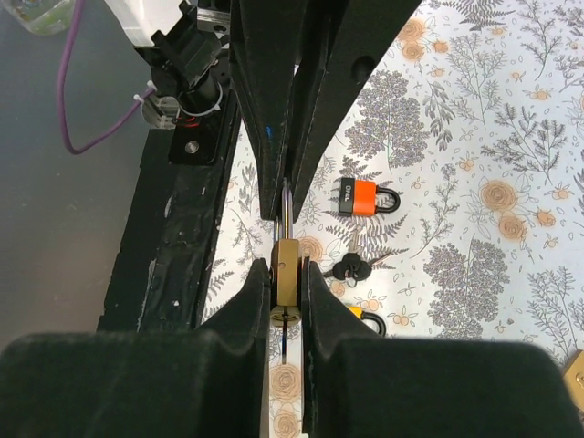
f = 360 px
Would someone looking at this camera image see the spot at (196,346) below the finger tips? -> Yes
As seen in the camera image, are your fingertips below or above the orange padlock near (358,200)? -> Below
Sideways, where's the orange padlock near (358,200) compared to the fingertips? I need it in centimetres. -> Right by 7.7 centimetres
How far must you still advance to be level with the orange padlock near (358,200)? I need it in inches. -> 8.3 inches
